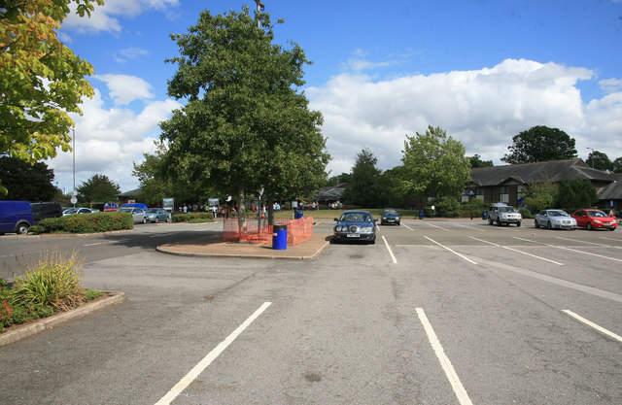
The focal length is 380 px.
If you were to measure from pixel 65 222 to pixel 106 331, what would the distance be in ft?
67.3

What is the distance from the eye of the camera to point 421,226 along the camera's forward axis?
107 ft

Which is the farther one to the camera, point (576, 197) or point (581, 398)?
point (576, 197)

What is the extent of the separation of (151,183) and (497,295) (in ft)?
177

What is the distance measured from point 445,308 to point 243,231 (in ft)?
38.4

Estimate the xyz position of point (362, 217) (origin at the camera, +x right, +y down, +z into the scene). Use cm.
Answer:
(250, 70, 1839)

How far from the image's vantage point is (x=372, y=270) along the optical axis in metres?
10.4

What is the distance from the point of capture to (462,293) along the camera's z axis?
24.9 ft

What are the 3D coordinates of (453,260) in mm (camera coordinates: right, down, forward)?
(4537, 1858, 12195)

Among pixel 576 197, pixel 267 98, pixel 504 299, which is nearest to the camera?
pixel 504 299

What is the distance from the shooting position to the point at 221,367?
4.02m

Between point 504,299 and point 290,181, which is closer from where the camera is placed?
point 504,299

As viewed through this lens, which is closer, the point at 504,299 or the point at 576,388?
the point at 576,388

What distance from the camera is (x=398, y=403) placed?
329 centimetres

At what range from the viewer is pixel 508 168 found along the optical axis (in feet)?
235

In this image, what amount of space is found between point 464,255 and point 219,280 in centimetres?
870

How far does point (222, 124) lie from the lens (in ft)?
45.5

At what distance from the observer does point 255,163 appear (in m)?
13.8

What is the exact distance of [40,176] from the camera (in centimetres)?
5522

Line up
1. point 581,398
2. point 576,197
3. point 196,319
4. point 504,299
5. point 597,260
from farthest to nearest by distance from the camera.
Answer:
point 576,197, point 597,260, point 504,299, point 196,319, point 581,398

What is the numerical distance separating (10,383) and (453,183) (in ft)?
180

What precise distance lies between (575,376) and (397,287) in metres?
4.39

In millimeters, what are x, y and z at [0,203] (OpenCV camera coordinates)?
(-18016, 56, 22203)
